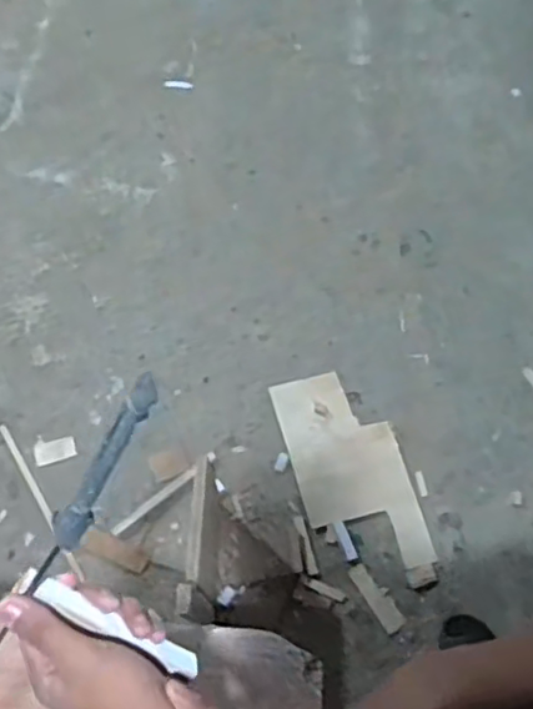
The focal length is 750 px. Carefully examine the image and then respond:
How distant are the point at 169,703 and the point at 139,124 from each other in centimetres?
174.1

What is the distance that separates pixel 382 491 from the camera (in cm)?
157.0

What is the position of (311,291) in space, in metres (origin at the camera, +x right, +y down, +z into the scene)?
(0.105, -0.146, 1.762)

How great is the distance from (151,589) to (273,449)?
38.4 centimetres

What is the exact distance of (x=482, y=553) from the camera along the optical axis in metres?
1.502

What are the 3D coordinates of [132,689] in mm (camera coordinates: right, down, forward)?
(-76, 190, 417)

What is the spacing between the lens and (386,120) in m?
1.923

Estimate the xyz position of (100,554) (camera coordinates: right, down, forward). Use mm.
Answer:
(-329, 398, 1470)

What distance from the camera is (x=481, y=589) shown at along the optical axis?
4.819 feet

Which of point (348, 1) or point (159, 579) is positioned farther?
point (348, 1)

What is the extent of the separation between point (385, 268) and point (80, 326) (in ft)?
2.370

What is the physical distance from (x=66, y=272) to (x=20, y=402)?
33.1cm

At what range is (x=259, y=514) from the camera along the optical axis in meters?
1.544

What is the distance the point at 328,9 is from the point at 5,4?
0.882 meters

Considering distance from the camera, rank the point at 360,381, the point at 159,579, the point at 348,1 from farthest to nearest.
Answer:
the point at 348,1 → the point at 360,381 → the point at 159,579

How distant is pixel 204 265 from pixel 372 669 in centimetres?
96.9

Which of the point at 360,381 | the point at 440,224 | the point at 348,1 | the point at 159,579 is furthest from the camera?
the point at 348,1

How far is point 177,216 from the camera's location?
6.035ft

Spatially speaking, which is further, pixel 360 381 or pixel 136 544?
pixel 360 381

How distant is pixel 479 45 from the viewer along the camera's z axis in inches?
79.97

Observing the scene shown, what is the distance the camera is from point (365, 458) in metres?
1.598

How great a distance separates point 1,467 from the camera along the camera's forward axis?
1.578 meters

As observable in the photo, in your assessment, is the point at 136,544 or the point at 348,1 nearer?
the point at 136,544
